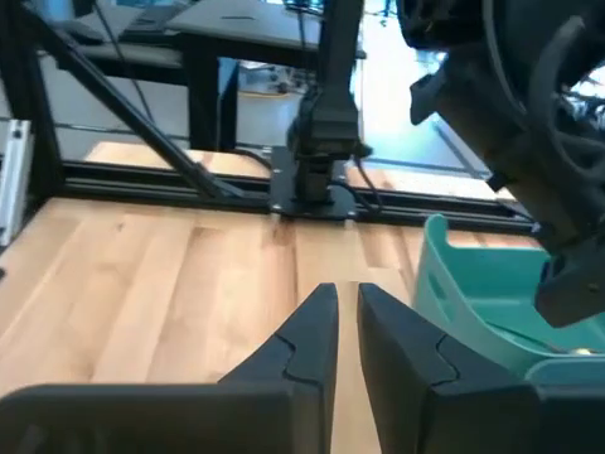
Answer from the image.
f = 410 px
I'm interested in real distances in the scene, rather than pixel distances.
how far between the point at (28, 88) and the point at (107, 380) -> 35.2 cm
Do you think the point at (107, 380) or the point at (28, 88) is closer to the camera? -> the point at (107, 380)
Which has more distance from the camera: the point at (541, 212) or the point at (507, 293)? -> the point at (507, 293)
